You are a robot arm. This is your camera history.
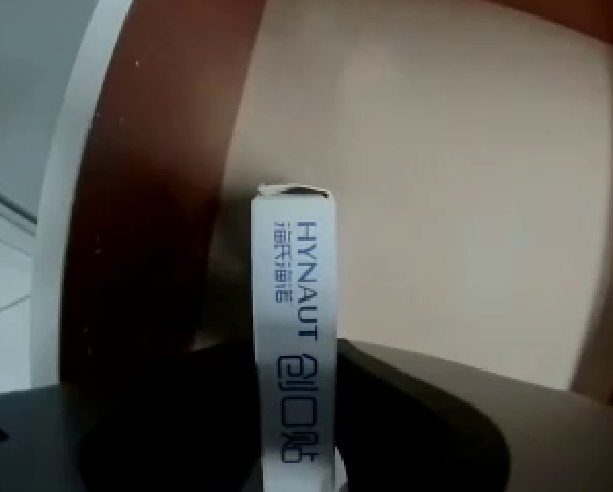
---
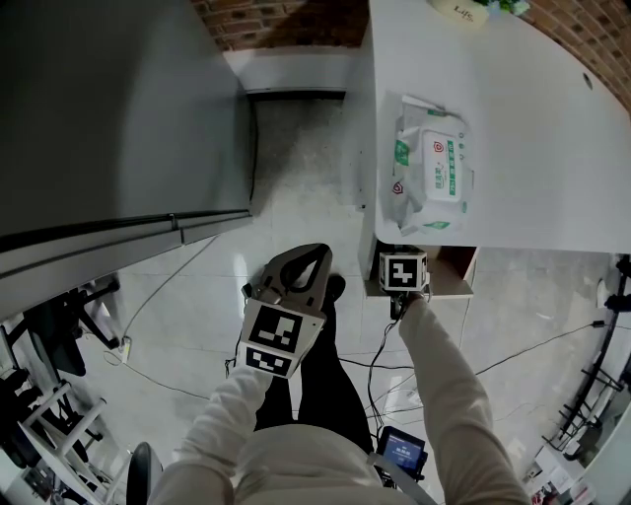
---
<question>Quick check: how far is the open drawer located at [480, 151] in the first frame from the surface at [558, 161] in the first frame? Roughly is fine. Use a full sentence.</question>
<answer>The estimated distance from the surface at [558, 161] in the first frame to the open drawer located at [480, 151] in the first frame is 5 centimetres.</answer>
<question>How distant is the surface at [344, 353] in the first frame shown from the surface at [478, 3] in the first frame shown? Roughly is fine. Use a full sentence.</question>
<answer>The segment joining the surface at [478, 3] in the first frame shown and the surface at [344, 353] in the first frame shown has a length of 20 centimetres.</answer>
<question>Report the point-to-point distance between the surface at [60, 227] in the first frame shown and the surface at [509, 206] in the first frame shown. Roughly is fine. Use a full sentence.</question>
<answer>In the real scene, the surface at [60, 227] in the first frame shown and the surface at [509, 206] in the first frame shown are separated by 19 centimetres, point to point.</answer>
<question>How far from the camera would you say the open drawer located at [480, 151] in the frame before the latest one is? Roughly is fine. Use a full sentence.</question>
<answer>Looking through the camera, the open drawer located at [480, 151] in the frame before the latest one is about 14 centimetres away.</answer>
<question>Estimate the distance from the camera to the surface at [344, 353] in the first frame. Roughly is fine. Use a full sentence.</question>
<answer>The surface at [344, 353] in the first frame is at a depth of 10 centimetres.</answer>
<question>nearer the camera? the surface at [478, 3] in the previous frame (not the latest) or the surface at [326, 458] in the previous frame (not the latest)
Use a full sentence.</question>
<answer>Depth-wise, of the surface at [478, 3] in the previous frame (not the latest) and the surface at [326, 458] in the previous frame (not the latest), the nearer is the surface at [326, 458] in the previous frame (not the latest).</answer>
